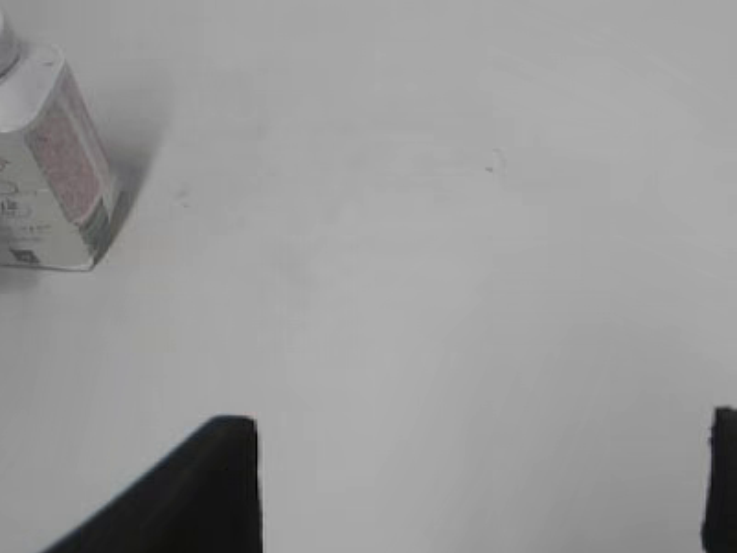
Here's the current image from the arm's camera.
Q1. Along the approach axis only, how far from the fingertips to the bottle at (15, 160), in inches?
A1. 10.6 inches

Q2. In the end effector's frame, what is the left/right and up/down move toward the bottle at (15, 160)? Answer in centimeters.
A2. left: 19.0 centimeters / down: 3.3 centimeters

